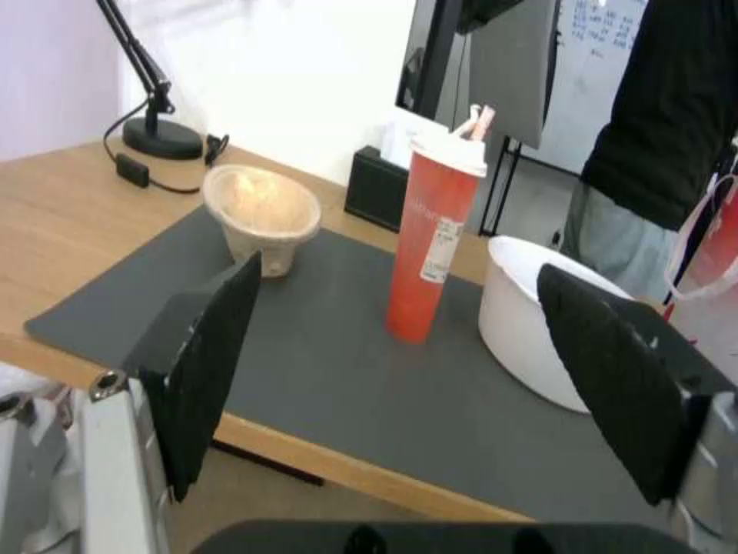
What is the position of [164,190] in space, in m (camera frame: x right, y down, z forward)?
(-0.333, -0.108, 0.603)

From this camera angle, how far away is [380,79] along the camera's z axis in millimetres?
861

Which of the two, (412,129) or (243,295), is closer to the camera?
(243,295)

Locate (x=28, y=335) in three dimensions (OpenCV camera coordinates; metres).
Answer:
(-0.287, 0.036, 0.311)

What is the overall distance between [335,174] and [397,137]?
0.201m

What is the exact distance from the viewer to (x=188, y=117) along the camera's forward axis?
0.925m

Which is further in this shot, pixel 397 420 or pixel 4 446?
pixel 397 420

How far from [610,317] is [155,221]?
1.825 feet

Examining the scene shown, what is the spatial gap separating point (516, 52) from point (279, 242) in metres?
1.802

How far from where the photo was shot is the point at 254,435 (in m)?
0.310

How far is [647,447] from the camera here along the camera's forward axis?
82 millimetres

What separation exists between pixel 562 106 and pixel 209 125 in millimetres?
2741

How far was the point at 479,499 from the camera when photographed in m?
0.314

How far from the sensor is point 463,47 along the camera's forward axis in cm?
273.6

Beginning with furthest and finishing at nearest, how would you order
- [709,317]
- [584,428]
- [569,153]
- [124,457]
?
1. [569,153]
2. [709,317]
3. [584,428]
4. [124,457]

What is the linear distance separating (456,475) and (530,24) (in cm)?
182.9

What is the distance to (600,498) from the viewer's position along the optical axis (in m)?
0.350

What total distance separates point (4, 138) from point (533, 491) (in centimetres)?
108.0

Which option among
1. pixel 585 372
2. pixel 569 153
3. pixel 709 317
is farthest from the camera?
pixel 569 153

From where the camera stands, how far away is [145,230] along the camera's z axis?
489mm

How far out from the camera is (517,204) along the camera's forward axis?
314.4 centimetres

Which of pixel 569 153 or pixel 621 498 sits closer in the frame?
pixel 621 498

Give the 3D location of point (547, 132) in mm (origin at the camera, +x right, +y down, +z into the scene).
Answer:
(1382, -847, 2871)
